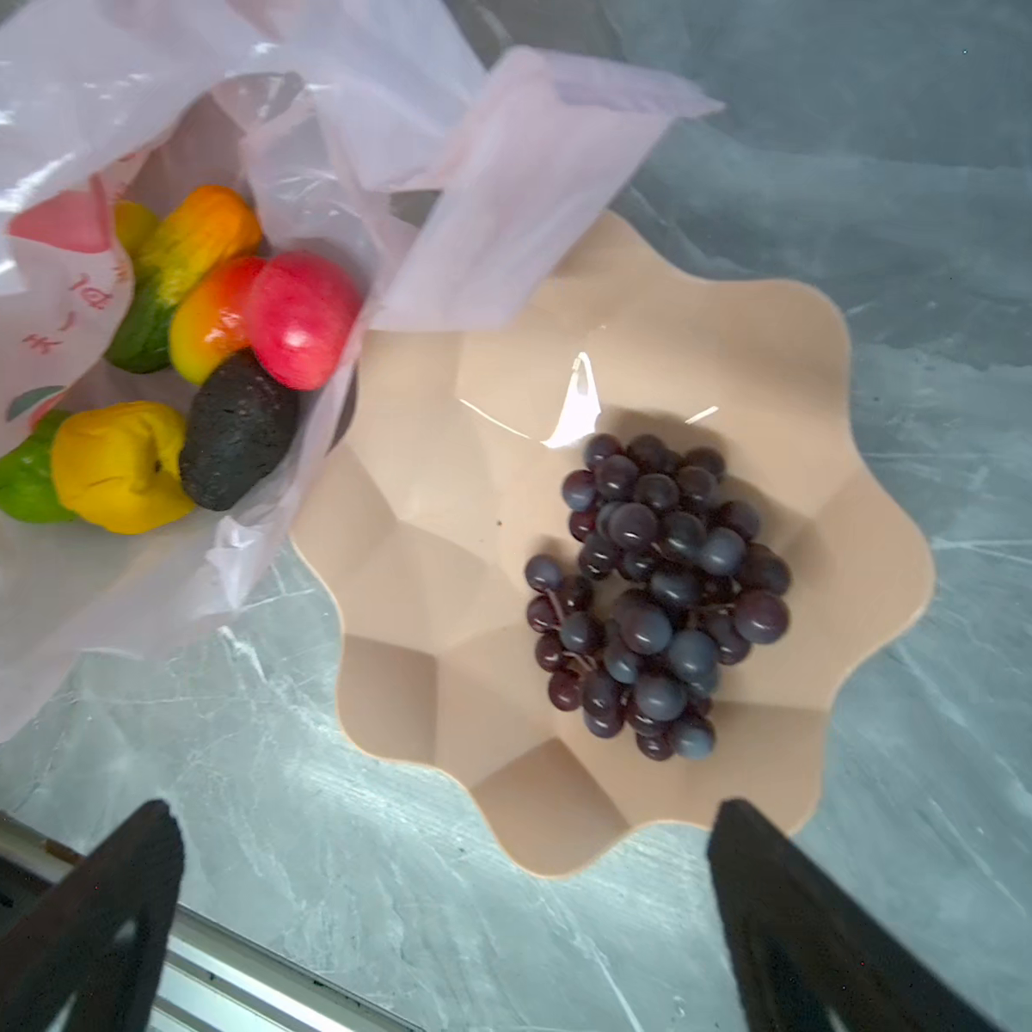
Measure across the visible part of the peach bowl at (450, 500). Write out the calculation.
Physical size: about 23.3 cm
Edges: (341, 658), (864, 461)
Size in pixels = sqrt((864 - 341)^2 + (658 - 461)^2) = 559 px
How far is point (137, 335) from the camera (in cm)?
34.3
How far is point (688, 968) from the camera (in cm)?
28.1
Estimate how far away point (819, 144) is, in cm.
27.4
